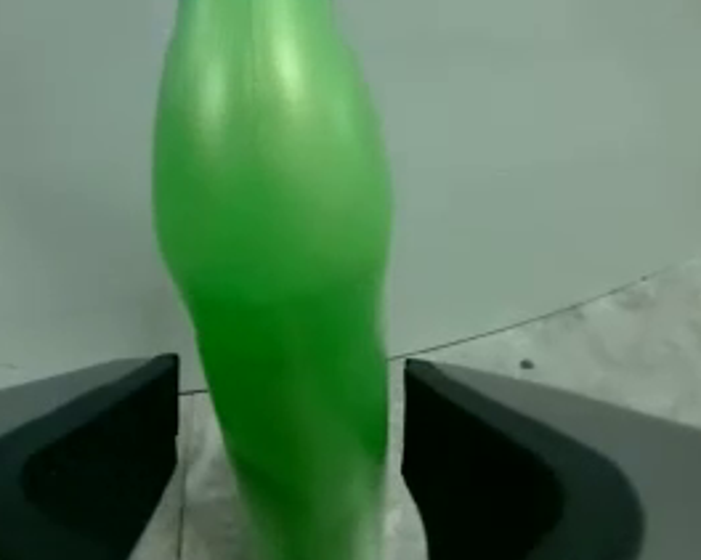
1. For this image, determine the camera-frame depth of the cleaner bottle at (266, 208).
Roughly 63 mm.
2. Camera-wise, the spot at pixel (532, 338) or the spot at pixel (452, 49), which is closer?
The spot at pixel (452, 49).
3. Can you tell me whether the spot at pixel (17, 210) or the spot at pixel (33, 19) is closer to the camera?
The spot at pixel (33, 19).
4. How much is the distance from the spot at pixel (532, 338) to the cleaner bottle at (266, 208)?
Roughly 292 mm.
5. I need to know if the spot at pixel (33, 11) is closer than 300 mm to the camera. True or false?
True.
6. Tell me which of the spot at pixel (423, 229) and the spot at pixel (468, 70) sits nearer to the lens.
The spot at pixel (468, 70).
